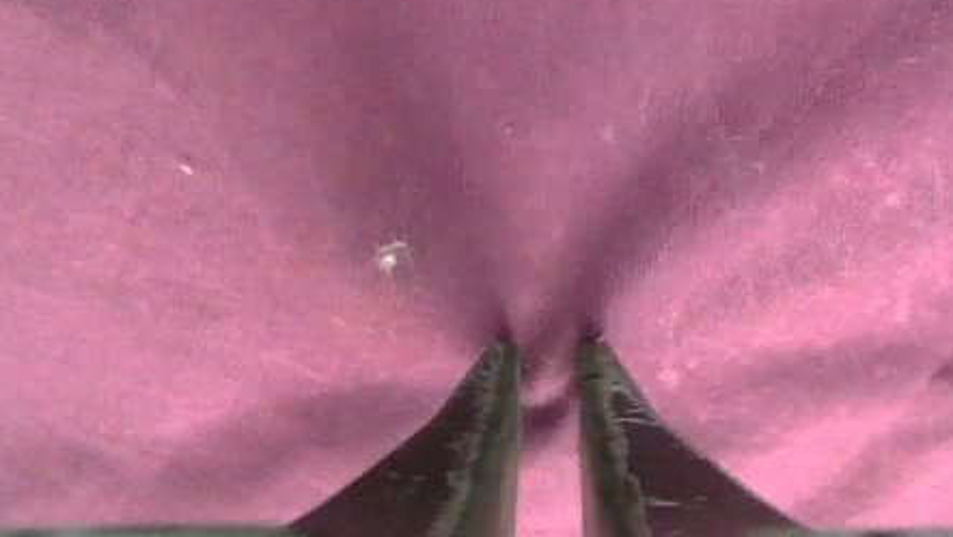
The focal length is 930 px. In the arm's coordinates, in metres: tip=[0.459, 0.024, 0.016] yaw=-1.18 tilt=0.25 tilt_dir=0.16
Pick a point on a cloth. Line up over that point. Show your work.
Cloth: at (231, 61)
Where the gripper would land: (546, 357)
Error right in the image ≈ -0.038 m
Error up in the image ≈ 0.054 m
Image right, in the arm's axes = (cos(yaw), sin(yaw)) = (cos(-1.18), sin(-1.18)) = (0.381, -0.925)
Image up, in the arm's axes = (-sin(yaw), cos(yaw)) = (0.925, 0.381)
Move = error right × image right + error up × image up = -0.038 × (0.381, -0.925) + 0.054 × (0.925, 0.381) = (0.035, 0.056) m
Goal = tip + move = (0.459, 0.024) + (0.035, 0.056) = (0.494, 0.080) m
Distance to move = √(0.035² + 0.056²) = 0.066 m
Lined up already (within 0.02 m)? 0.066 ≥ 0.02, so no
